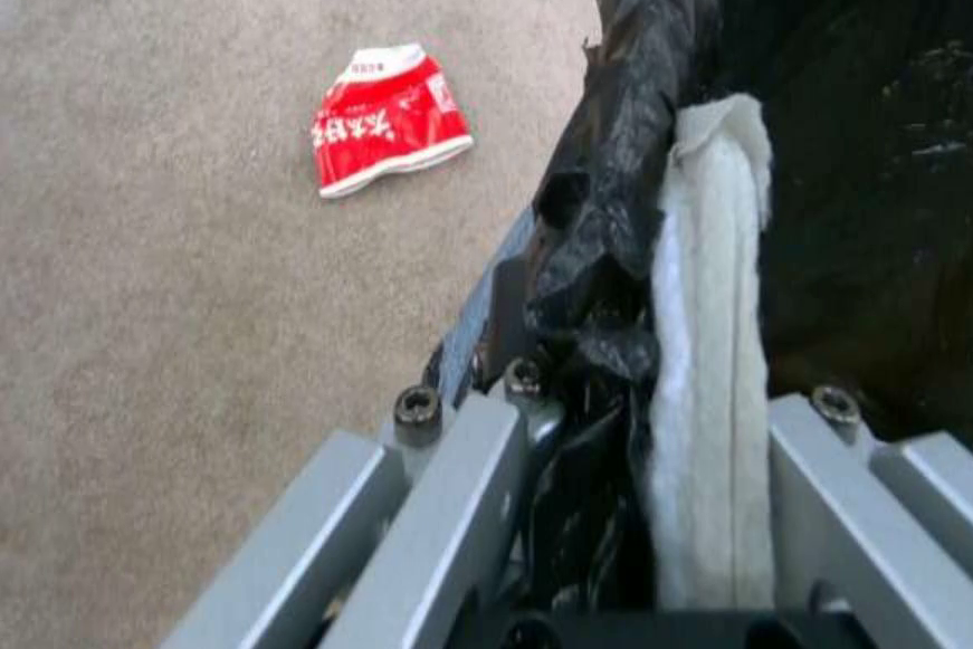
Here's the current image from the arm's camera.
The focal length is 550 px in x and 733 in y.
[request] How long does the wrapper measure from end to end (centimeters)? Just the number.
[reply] 14.5
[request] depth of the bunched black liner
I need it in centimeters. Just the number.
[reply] 9.1
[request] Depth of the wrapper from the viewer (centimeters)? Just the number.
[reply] 54.9
